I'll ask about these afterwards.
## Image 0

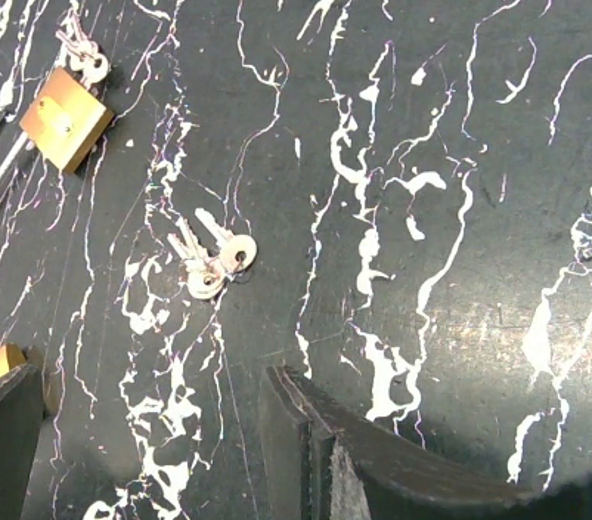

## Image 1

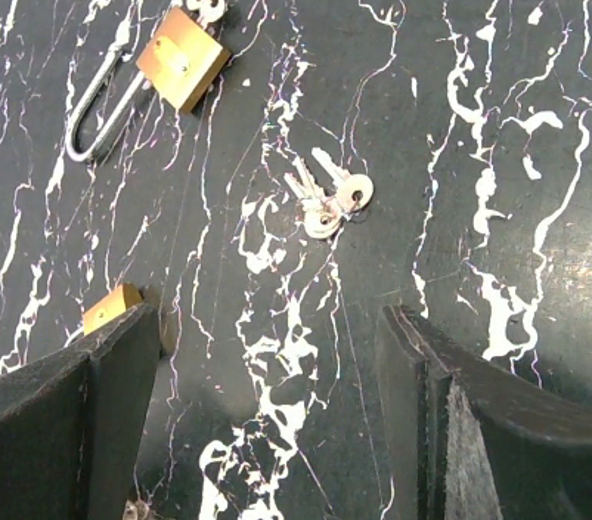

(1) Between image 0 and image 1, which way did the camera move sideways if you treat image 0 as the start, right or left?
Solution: Left.
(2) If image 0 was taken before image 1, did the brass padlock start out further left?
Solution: Yes.
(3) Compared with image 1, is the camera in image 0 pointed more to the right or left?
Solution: Right.
